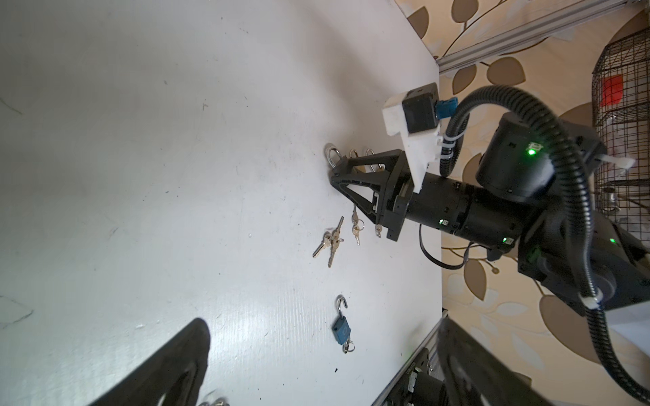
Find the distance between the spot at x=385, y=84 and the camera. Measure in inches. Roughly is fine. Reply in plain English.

Maybe 17 inches.

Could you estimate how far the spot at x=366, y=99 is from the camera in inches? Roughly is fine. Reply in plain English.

It's about 15 inches away.

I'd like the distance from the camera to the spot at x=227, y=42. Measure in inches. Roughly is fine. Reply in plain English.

Depth: 8 inches.

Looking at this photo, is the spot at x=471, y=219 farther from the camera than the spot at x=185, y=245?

yes

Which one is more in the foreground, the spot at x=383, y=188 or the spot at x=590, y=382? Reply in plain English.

The spot at x=383, y=188 is the nearer one.

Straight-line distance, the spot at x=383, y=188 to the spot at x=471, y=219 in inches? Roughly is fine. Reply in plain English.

Straight line: 4 inches.

